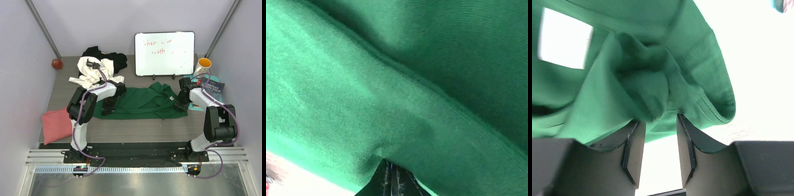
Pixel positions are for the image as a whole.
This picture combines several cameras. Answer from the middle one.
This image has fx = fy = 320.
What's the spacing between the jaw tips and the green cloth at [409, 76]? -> 0.056 m
